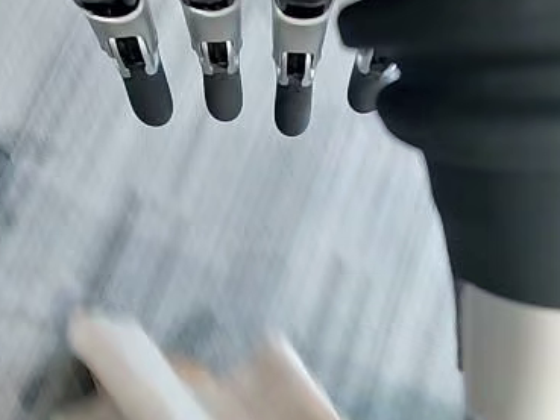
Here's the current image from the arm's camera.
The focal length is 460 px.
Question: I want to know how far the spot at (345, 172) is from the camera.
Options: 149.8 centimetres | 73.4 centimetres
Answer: 73.4 centimetres

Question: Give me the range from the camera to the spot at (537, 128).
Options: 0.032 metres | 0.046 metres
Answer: 0.046 metres

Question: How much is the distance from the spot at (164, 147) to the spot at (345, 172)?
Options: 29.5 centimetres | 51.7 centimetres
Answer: 29.5 centimetres

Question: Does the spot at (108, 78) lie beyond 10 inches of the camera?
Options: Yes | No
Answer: Yes

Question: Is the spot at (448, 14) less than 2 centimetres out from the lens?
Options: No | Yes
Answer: No

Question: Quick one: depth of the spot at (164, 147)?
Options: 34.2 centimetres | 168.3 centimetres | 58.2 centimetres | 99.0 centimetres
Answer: 58.2 centimetres

